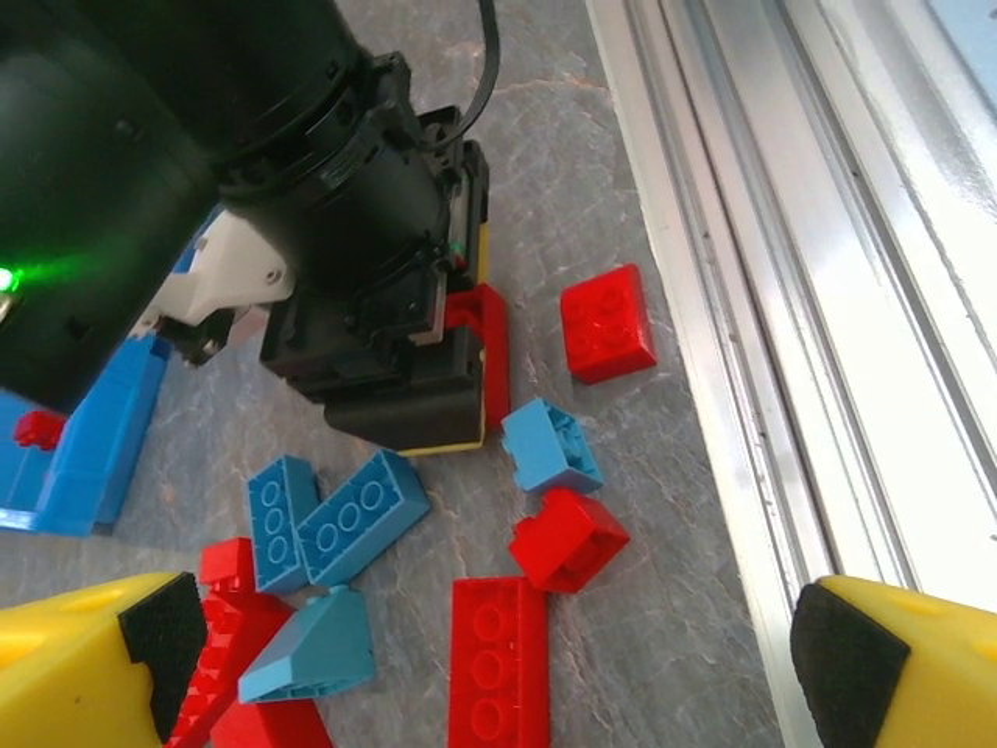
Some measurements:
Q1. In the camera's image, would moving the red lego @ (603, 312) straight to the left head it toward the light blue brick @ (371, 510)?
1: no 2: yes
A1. 2

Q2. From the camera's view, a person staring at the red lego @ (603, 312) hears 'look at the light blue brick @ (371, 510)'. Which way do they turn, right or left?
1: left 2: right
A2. 1

